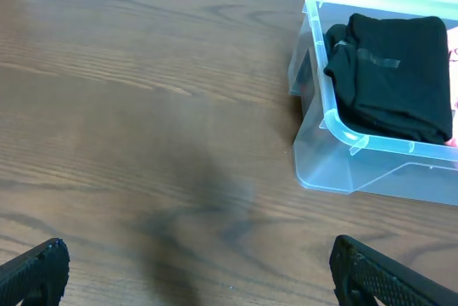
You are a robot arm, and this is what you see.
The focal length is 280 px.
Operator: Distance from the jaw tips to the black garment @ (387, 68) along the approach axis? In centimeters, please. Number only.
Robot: 23.6
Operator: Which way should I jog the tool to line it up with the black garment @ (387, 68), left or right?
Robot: right
